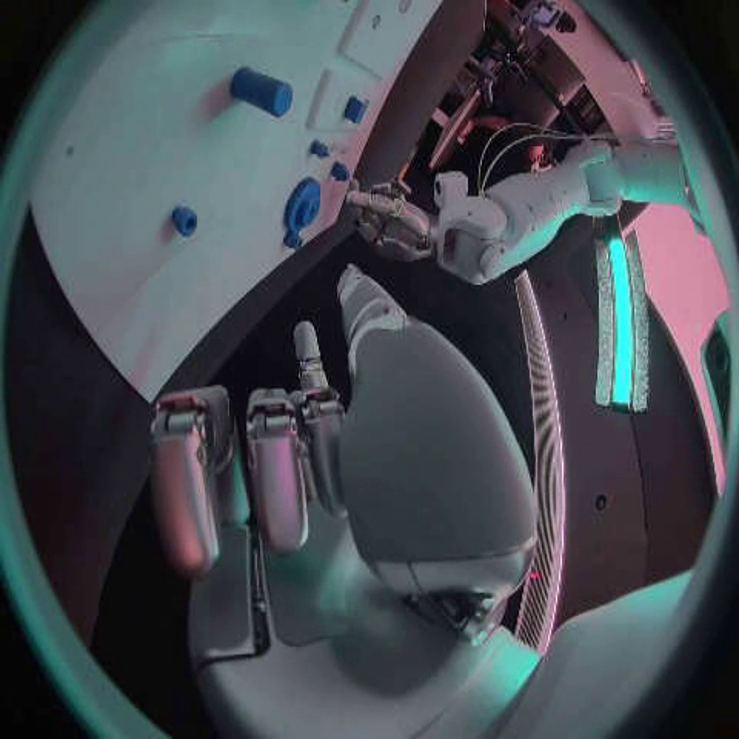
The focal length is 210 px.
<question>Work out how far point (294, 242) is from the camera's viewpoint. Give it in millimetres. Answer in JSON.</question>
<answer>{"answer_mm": 254}</answer>
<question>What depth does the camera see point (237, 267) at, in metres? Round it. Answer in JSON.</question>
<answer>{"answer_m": 0.19}</answer>
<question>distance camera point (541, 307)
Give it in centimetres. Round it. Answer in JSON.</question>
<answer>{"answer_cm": 163}</answer>
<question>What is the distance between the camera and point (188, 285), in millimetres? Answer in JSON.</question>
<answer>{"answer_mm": 136}</answer>
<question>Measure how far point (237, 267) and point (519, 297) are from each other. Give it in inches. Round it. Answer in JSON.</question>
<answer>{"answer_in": 103}</answer>
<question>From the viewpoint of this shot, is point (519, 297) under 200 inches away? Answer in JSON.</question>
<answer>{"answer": true}</answer>
